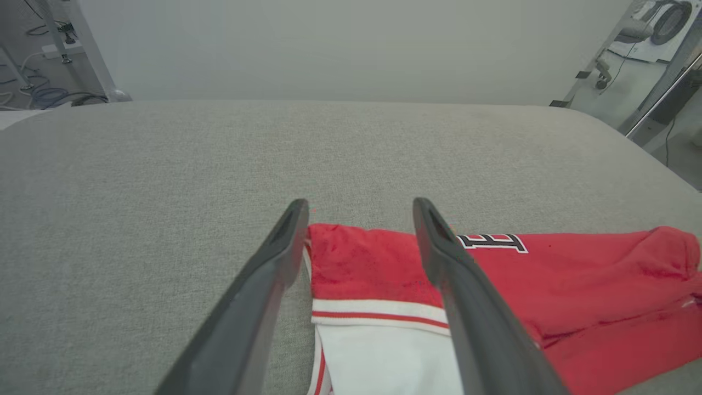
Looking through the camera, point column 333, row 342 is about 7.2 inches away.
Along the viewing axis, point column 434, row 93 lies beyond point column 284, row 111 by 12.4 inches.
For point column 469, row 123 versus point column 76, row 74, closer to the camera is point column 469, row 123.
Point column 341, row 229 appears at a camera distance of 8.2 inches.
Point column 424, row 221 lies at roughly 3.6 inches from the camera.
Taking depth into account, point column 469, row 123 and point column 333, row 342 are 15.5 inches apart.
